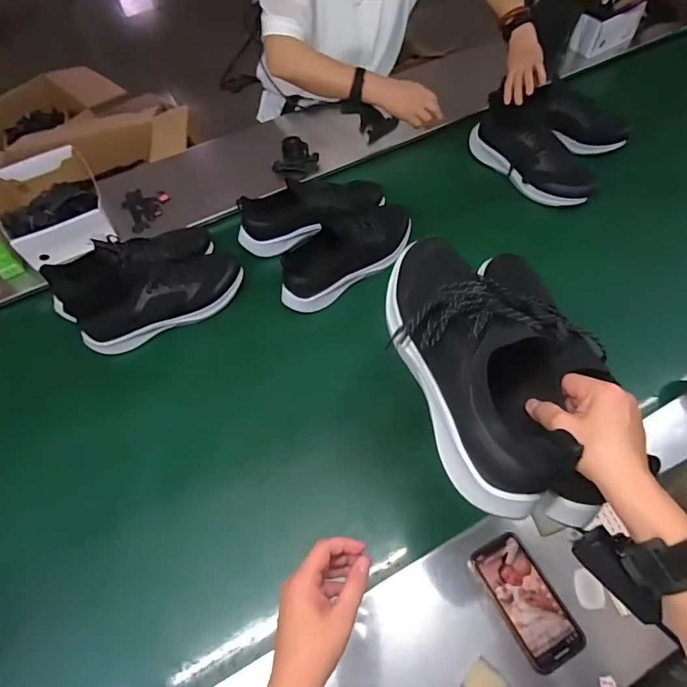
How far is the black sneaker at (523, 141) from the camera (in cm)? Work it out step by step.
Opposite edges: (481, 117), (589, 198)
True size across the line of sight ≈ 29.1 cm
Apparent size = √((589 - 481)² + (198 - 117)²) = 135 px
Focal length ≈ 470 px
Distance from the camera = focal length × true size / apparent size = 470 × 29.1 / 135 = 101.3 cm
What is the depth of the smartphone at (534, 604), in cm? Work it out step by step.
Opposite edges: (489, 541), (565, 663)
True size across the line of sight ≈ 18.8 cm
Apparent size = √((565 - 489)² + (663 - 541)²) = 144 px
Distance from the camera = focal length × true size / apparent size = 470 × 18.8 / 144 = 61.4 cm
